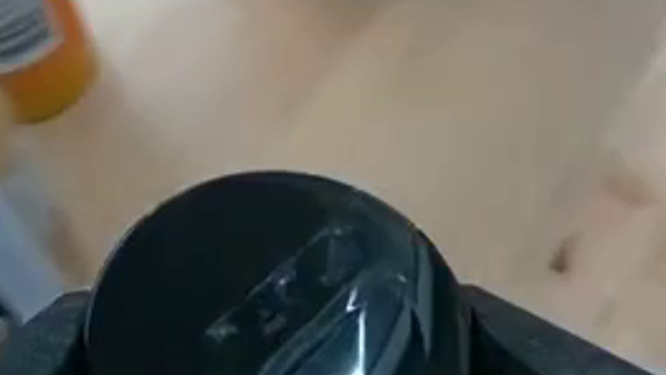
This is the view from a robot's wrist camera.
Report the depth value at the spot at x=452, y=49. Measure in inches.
I'd say 10.6 inches.
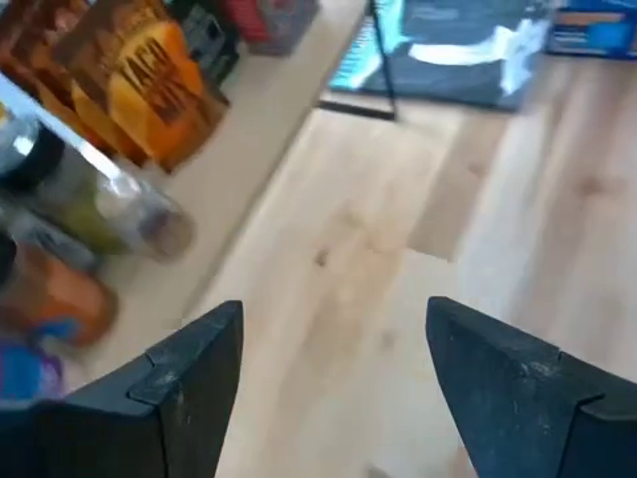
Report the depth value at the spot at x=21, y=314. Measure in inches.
I'd say 8.7 inches.
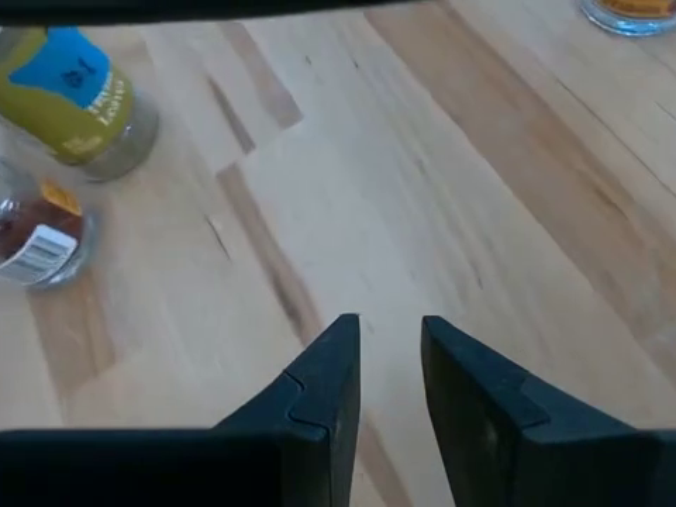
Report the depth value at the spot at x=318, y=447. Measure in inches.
I'd say 2.1 inches.
